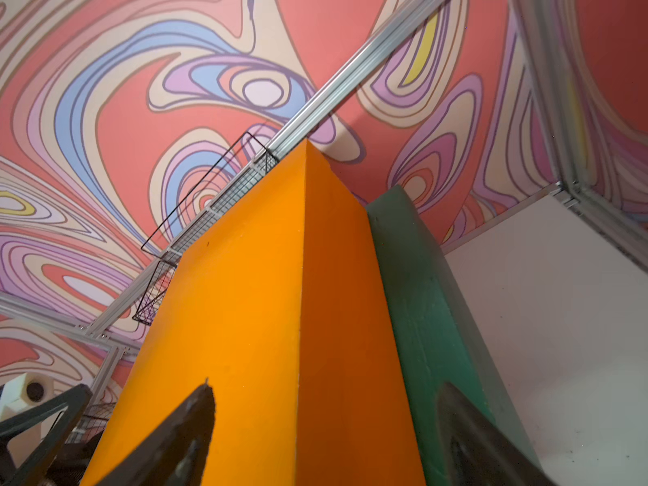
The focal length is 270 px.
Q: In this photo, does the point at [506, 18] lie less than 80 centimeters from the point the shot was taken from? Format: JSON
A: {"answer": true}
Q: How far are the point at [15, 436] and the point at [154, 107] from each other in cm? Format: JSON
A: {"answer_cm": 45.0}
Q: Figure out whether the point at [448, 150] or the point at [231, 322] is nearer the camera. Format: JSON
A: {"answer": "point at [231, 322]"}
Q: Which is farther away in this picture, the point at [154, 107] or the point at [15, 436]? Format: JSON
A: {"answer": "point at [154, 107]"}
Q: Say the depth of the point at [281, 123]. (in cm) Format: JSON
A: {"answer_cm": 50.0}
Q: What depth would a depth sensor at the camera report for the point at [582, 433] in cm? Format: JSON
A: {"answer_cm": 37.1}
